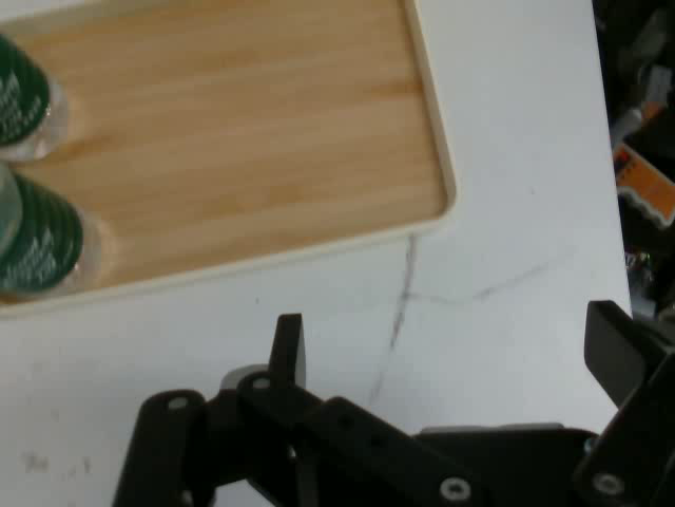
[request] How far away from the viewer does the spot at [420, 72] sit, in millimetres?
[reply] 402
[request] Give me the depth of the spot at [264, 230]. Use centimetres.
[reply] 38.7
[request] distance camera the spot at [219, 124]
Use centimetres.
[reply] 40.0
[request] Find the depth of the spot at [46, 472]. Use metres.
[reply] 0.364
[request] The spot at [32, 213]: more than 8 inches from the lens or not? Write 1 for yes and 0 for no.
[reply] 1
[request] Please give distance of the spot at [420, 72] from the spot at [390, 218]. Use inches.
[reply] 3.8
